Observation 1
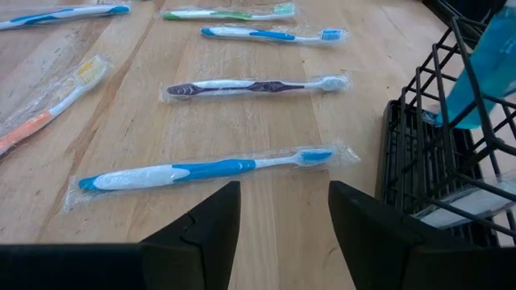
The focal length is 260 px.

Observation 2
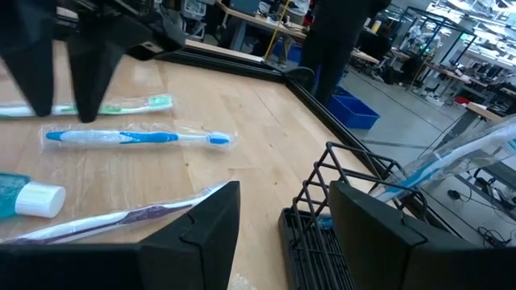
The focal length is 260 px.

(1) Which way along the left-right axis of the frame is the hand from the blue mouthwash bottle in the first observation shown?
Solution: left
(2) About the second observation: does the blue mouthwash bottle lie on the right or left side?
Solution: left
